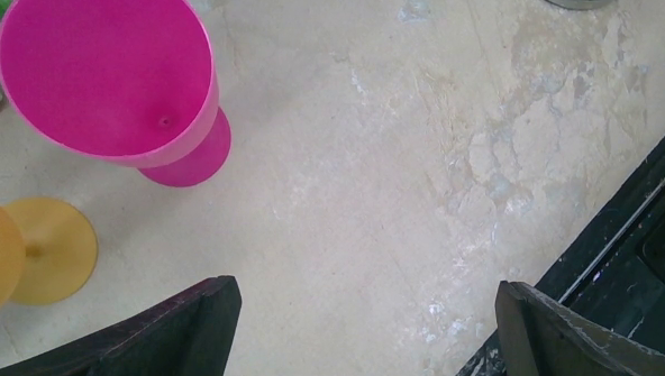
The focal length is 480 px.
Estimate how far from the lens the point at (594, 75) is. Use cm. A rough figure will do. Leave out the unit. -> 43
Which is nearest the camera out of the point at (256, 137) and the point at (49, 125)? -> point at (49, 125)
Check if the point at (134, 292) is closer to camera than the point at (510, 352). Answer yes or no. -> no
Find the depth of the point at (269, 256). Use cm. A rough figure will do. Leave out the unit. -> 38
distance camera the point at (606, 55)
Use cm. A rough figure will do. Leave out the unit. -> 43
